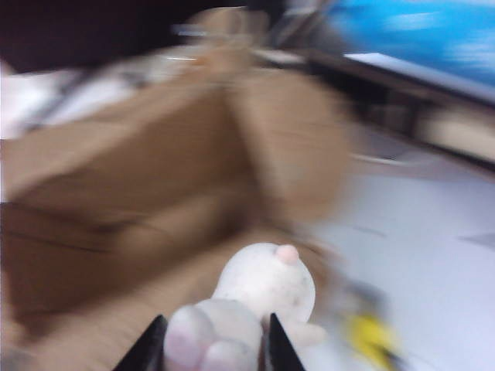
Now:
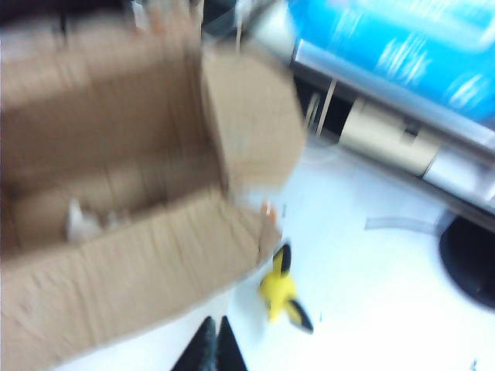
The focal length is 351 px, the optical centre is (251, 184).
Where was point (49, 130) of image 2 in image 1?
[122, 175]
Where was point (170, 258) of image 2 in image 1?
hidden
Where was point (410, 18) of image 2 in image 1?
out of view
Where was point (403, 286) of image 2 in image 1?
out of view
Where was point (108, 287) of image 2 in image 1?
hidden
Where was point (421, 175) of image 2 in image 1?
out of view
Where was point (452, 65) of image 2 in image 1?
out of view
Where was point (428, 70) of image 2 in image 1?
out of view
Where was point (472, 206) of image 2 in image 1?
out of view
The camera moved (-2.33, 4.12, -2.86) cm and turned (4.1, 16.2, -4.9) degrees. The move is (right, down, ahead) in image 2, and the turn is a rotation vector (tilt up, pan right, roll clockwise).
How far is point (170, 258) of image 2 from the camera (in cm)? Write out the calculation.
Same point in image 1: hidden, so can't triangulate
Depth ≈ 19.9 cm
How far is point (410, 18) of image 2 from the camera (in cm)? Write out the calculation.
Same point in image 1: out of view, so can't triangulate
Depth ≈ 28.6 cm
